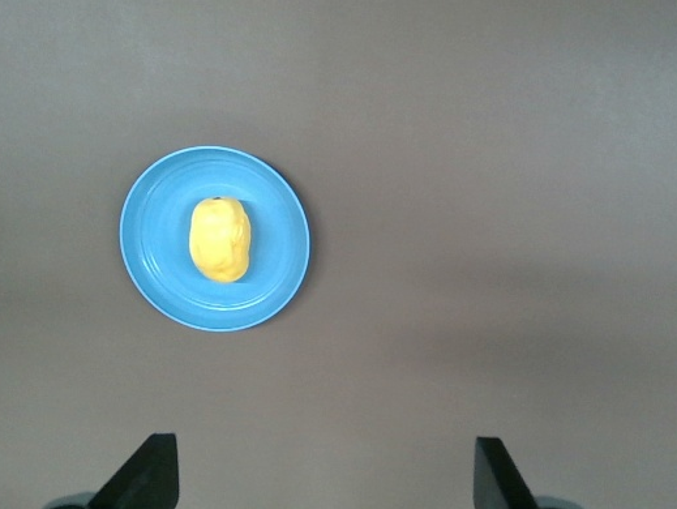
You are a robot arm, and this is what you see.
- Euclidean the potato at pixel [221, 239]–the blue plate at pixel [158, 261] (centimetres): 9.8
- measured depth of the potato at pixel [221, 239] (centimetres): 50.7
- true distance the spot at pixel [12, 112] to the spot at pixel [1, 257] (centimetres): 15.7
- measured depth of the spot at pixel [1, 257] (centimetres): 56.9
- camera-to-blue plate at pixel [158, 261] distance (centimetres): 55.9
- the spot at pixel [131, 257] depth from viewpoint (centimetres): 54.8
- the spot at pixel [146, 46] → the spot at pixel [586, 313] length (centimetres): 55.6
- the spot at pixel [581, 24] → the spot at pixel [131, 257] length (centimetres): 52.7
